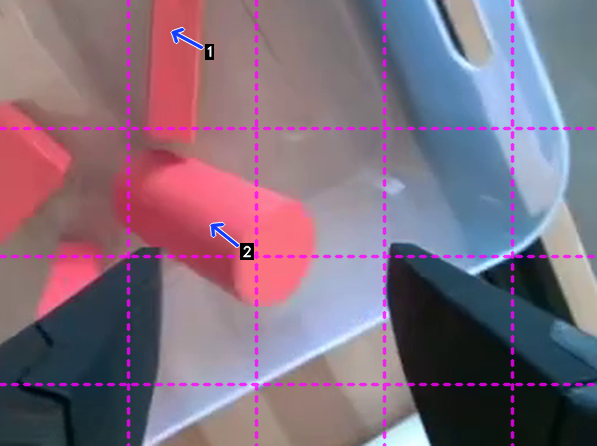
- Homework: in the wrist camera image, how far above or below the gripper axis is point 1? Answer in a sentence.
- The up/down move of the end effector in its own frame that lines it up with point 1 is 30 mm up.
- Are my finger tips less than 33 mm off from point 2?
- nope
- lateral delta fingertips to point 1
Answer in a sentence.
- Lining my fingers up with point 1 takes a sideways move of 25 mm to the left.
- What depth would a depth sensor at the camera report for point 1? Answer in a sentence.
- From the look of it, point 1 is 180 mm from the camera.
